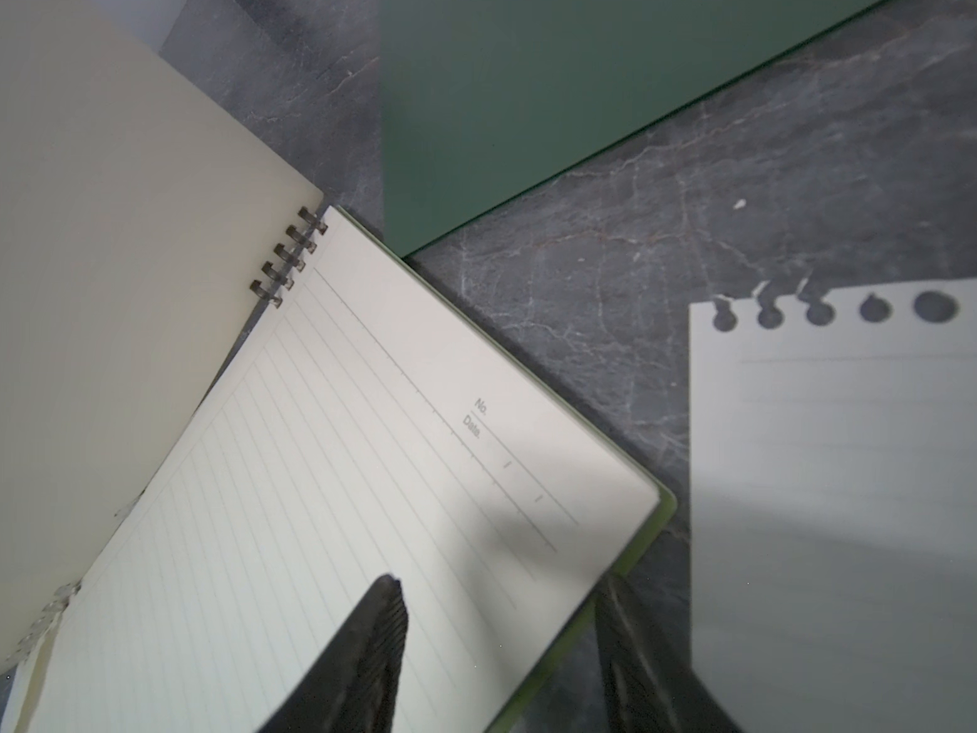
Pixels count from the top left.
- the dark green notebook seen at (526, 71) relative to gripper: 0.9 centimetres right, 10.8 centimetres up and 13.4 centimetres forward.
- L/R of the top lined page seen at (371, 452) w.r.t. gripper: Left.
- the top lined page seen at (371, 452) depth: 13.9 centimetres.
